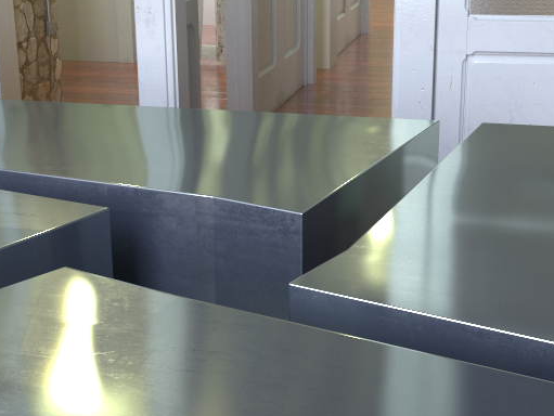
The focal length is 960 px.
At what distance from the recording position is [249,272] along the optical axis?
1.48 meters

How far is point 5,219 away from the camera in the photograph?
54.4 inches

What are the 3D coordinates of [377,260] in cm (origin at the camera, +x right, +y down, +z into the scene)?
(13, 7, 123)

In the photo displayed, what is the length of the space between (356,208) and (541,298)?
496 millimetres

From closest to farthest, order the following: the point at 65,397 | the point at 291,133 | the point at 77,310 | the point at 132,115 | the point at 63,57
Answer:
1. the point at 65,397
2. the point at 77,310
3. the point at 291,133
4. the point at 132,115
5. the point at 63,57

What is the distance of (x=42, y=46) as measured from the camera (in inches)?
186

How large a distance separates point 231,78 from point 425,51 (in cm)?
158

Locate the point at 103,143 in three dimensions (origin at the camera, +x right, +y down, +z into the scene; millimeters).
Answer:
(-324, -120, 1771)

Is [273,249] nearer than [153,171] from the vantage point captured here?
Yes

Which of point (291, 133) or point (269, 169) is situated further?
point (291, 133)

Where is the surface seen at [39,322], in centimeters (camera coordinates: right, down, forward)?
(-27, 13, 106)

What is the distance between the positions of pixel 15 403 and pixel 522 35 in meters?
2.12

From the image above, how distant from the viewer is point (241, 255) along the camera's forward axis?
58.4 inches

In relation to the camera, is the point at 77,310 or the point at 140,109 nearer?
the point at 77,310

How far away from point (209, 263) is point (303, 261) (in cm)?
17

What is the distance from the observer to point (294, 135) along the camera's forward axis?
181cm

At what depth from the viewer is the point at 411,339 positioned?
3.64 feet

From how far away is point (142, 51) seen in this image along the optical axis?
9.77 feet

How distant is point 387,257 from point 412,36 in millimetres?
1623

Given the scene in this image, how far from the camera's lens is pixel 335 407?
2.96 feet

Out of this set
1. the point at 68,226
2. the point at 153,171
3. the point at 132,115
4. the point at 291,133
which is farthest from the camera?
the point at 132,115

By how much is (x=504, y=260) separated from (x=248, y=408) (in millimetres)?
472

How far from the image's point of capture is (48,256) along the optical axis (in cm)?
135
